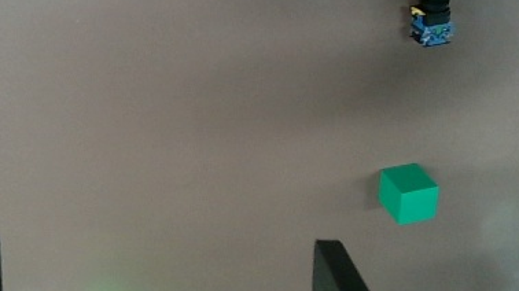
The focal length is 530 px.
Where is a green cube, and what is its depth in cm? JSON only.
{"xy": [408, 191], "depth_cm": 63.5}
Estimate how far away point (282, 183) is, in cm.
65.2
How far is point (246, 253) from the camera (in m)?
0.688
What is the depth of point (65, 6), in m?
0.512
